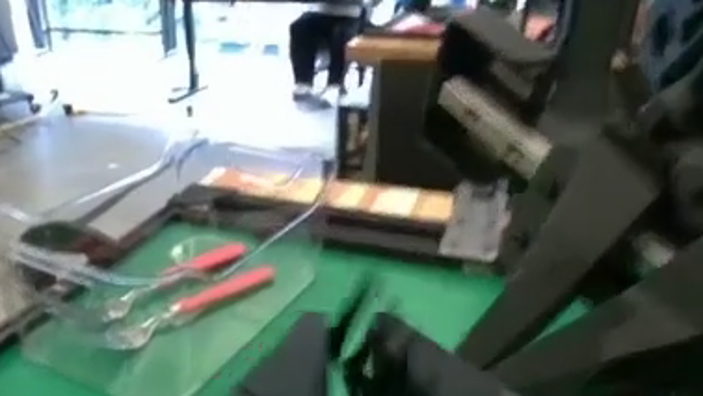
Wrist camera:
- range to pixel (173,246): 0.567 m.
- more distant: pixel (326,292) or pixel (698,92): Pixel (326,292).
- pixel (222,337)/pixel (603,289) closer to camera: Pixel (603,289).
- pixel (558,151) depth from viewpoint: 0.181 m.
- pixel (558,151)–pixel (326,292) distance: 0.358 m.
- depth at pixel (610,326): 0.144 m.
- d(pixel (698,92), pixel (610,326)): 0.069 m.
- pixel (173,246) to pixel (222,337) dist: 0.157 m.
